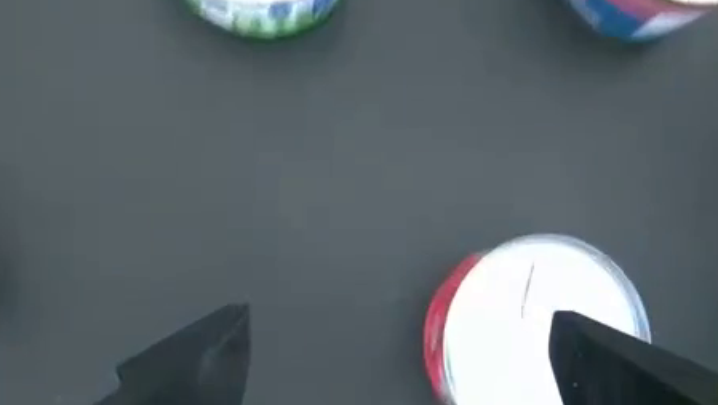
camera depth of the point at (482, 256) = 0.204 m.
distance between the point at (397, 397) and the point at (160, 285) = 0.109 m.
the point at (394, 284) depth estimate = 0.224 m.
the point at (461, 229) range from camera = 0.233 m.
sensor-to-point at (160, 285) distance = 0.210 m.
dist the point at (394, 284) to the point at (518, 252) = 0.055 m.
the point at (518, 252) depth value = 0.198 m.
